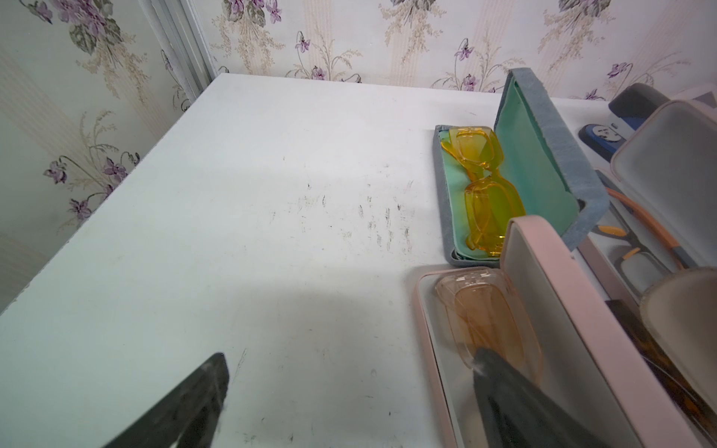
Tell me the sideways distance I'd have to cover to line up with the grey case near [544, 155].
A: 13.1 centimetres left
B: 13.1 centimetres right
B: 13.1 centimetres right

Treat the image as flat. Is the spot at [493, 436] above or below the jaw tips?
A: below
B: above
A: below

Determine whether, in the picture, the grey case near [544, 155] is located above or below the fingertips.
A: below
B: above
B: above

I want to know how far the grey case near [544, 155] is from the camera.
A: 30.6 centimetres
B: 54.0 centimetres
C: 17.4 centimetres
C: 17.4 centimetres

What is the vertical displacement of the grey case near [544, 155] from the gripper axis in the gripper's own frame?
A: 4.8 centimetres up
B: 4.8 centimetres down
A: 4.8 centimetres up

